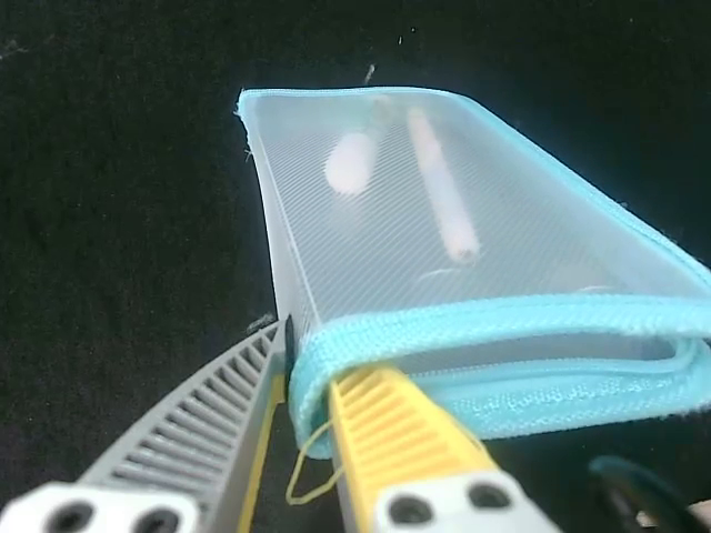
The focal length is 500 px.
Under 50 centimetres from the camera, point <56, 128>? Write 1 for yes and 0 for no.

1

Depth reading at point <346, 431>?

9.2 centimetres

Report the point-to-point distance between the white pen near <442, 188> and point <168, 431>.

16.9 centimetres

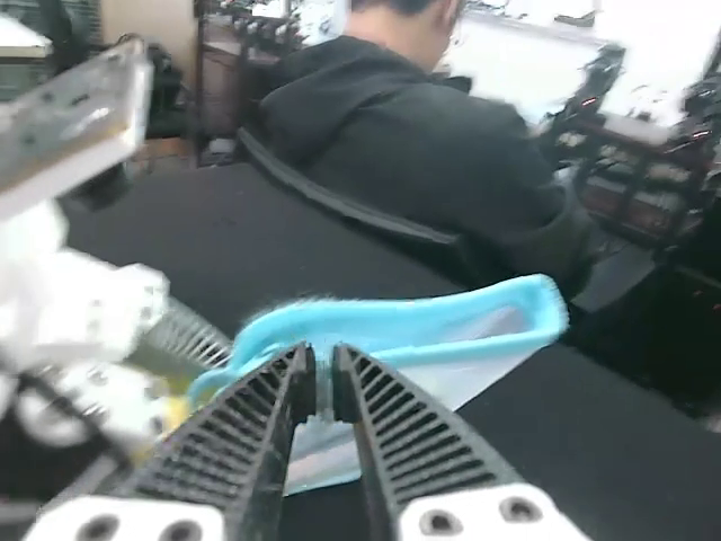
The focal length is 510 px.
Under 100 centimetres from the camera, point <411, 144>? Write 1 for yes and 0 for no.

1

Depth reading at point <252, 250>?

54.6 centimetres

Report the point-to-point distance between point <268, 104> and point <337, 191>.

17.0 centimetres

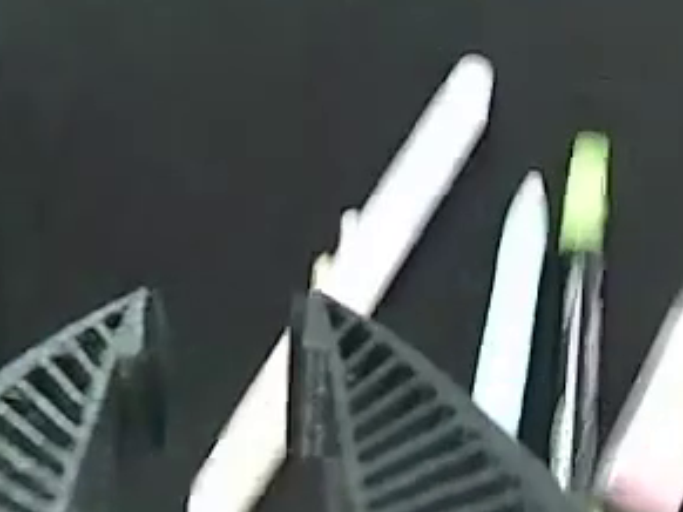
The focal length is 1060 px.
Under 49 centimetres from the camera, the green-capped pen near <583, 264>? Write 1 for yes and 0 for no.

1

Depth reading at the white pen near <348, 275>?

27.1 centimetres

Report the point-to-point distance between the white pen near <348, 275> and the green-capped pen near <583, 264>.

6.2 centimetres

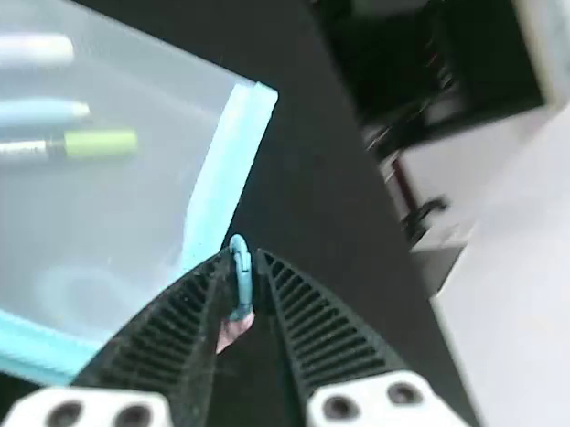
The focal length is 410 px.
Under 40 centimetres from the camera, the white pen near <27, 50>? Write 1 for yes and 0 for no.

1

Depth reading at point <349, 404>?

7.7 centimetres

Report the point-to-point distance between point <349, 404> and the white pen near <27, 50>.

25.4 centimetres

